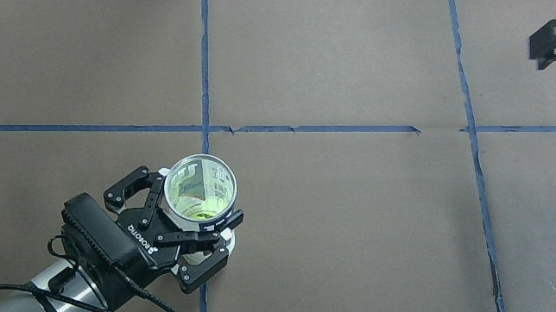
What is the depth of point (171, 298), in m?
0.811
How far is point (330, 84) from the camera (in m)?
0.929
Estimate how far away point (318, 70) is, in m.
0.935
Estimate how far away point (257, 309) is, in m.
0.798
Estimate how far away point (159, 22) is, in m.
0.968
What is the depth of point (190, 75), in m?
0.931
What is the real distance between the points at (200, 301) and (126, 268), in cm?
29.1
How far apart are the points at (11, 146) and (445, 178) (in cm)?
63.3
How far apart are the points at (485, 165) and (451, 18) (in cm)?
26.1
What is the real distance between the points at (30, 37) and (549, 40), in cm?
72.1
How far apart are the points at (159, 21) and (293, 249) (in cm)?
43.0
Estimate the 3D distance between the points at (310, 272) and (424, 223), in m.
0.180
